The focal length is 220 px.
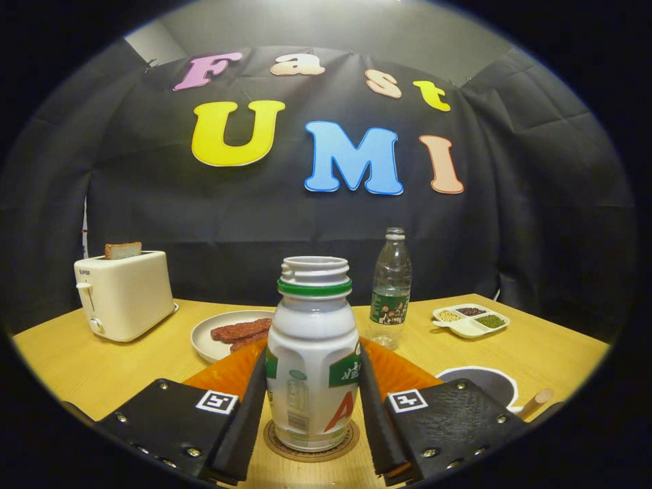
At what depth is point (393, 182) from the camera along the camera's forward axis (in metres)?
0.726

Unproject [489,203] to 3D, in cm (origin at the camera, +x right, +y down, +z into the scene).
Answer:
(73.4, -21.9, 78.9)

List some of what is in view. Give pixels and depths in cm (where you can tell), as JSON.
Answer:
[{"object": "clear water bottle", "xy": [390, 288]}, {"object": "snack tray", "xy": [469, 320], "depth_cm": 35.4}, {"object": "cup", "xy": [483, 384]}, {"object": "plate", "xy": [204, 339], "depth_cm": 25.6}, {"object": "orange mat", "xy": [395, 370], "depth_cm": 9.1}, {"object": "toaster", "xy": [122, 295]}]

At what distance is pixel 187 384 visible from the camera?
0.066 meters

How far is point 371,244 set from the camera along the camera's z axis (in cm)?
70.8

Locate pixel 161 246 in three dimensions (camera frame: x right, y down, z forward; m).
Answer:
(-0.507, 0.003, 0.556)

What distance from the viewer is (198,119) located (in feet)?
1.841

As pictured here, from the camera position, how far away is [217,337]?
0.256 meters

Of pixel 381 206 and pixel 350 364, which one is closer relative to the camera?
pixel 350 364

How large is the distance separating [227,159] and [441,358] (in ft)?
2.523

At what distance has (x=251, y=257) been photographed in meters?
0.625

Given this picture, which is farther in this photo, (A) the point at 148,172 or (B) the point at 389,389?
(A) the point at 148,172

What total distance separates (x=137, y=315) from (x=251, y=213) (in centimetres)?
45.0

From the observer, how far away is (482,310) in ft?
1.336

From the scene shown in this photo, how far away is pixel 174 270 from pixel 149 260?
0.284 meters

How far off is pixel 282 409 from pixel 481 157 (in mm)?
1183

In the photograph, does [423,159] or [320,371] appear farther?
[423,159]

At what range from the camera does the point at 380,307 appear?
0.897 ft
